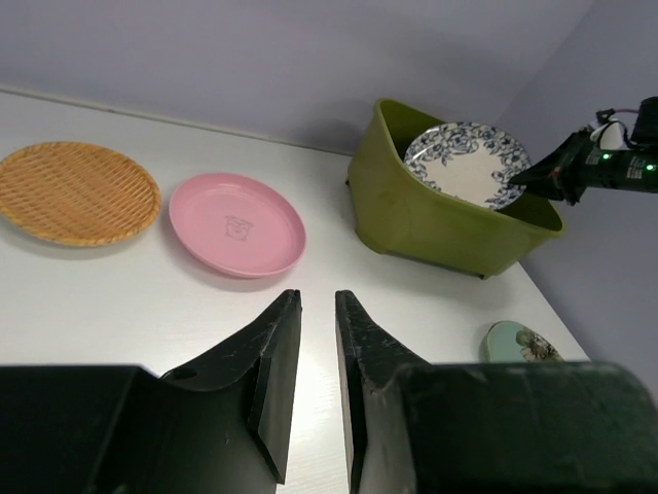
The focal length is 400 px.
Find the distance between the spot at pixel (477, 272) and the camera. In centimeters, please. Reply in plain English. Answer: Relative to the camera, the spot at pixel (477, 272) sits at a depth of 76.2 centimeters.
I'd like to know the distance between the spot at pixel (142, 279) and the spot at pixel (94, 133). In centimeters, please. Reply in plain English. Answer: Going straight from the spot at pixel (142, 279) to the spot at pixel (94, 133) covers 27.1 centimeters.
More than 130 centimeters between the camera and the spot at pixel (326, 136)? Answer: no
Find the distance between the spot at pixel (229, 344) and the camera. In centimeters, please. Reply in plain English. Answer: The depth of the spot at pixel (229, 344) is 9.3 centimeters.
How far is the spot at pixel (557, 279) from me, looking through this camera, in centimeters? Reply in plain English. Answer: The depth of the spot at pixel (557, 279) is 86.8 centimeters.
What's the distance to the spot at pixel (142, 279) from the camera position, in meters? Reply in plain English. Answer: The spot at pixel (142, 279) appears at a camera distance of 0.467 meters.
